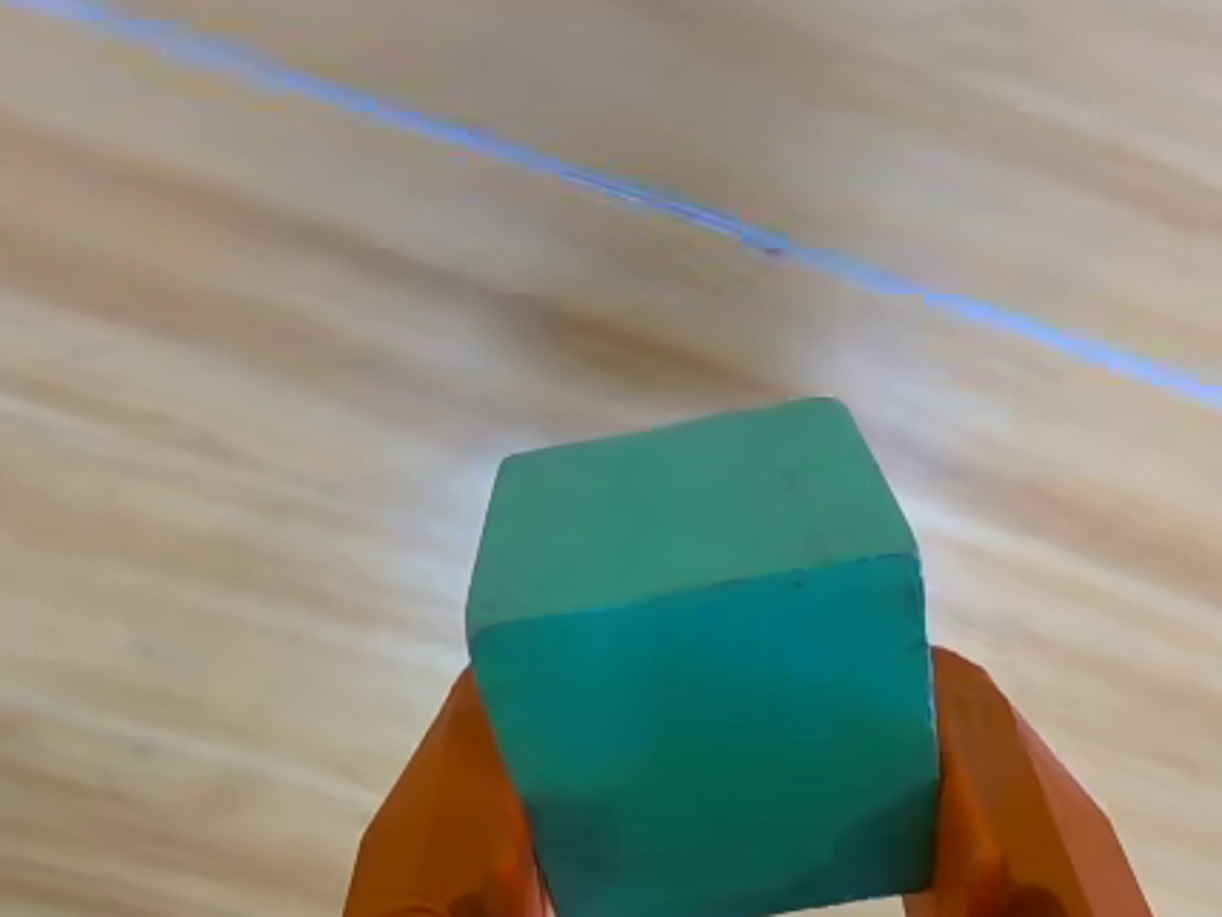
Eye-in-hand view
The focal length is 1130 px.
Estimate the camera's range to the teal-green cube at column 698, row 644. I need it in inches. Its depth is about 4.1 in.
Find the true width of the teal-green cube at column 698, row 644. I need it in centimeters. About 4.2 cm across.
